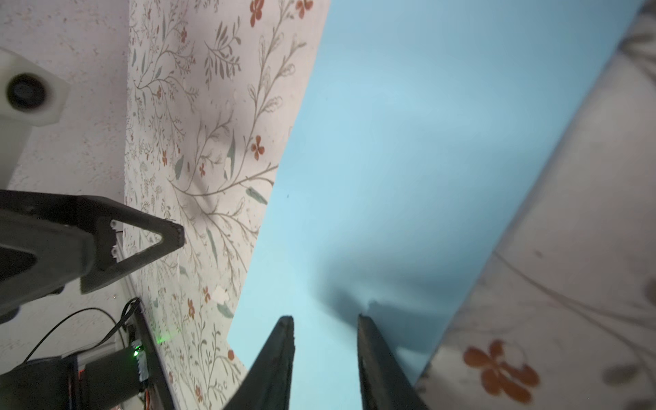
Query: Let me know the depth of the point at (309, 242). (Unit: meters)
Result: 0.116 m
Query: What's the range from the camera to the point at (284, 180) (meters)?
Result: 0.129 m
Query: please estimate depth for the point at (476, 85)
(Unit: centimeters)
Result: 6.9 cm
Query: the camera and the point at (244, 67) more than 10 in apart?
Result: no
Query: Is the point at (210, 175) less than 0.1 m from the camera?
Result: no
